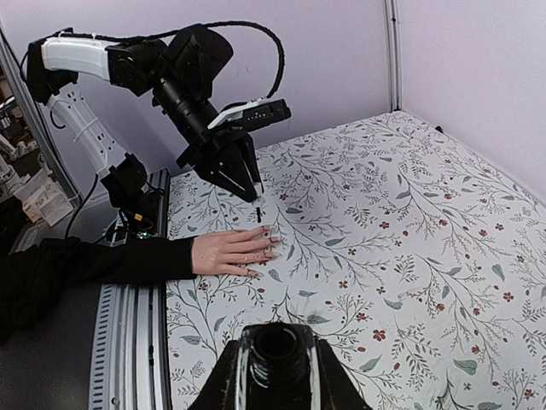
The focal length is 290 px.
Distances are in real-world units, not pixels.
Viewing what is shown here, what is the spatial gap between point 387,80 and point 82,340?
1.003m

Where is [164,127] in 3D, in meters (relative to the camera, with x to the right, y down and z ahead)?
(-0.291, -0.200, 0.719)

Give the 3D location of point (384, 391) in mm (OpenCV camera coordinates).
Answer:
(124, 211, 264)

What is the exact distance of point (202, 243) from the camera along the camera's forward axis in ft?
1.539

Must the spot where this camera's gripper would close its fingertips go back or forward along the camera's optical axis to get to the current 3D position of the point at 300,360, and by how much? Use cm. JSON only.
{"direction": "back", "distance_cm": 2.1}

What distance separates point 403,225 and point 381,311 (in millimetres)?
166

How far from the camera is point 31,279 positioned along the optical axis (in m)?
0.428

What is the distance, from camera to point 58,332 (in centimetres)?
39.5

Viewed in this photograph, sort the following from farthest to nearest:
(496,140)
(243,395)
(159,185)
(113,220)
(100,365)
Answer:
(159,185), (113,220), (496,140), (100,365), (243,395)

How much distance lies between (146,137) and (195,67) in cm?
48.3

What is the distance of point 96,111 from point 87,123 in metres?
0.223

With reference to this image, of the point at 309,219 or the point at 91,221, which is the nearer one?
the point at 309,219

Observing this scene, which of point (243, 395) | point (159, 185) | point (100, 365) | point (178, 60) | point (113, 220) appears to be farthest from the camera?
point (159, 185)

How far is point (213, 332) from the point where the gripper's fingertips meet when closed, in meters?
0.316

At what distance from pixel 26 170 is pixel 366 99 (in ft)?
4.779

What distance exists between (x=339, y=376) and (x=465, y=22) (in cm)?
71.4

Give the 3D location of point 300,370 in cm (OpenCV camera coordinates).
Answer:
(0.7, 4.6, 7.0)

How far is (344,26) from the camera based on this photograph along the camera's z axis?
0.678 meters

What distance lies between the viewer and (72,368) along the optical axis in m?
0.338

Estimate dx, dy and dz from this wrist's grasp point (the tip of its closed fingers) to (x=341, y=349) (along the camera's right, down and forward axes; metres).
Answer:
(0.082, 0.126, 0.225)

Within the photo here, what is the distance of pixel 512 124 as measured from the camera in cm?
44.5

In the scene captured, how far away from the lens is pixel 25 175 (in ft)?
3.354

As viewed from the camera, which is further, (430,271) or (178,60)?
(430,271)

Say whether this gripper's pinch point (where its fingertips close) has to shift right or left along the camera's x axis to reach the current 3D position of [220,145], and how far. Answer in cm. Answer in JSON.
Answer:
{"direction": "left", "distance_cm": 6.4}

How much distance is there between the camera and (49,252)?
471 millimetres

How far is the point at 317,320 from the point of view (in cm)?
35.7

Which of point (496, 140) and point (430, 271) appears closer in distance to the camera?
point (430, 271)
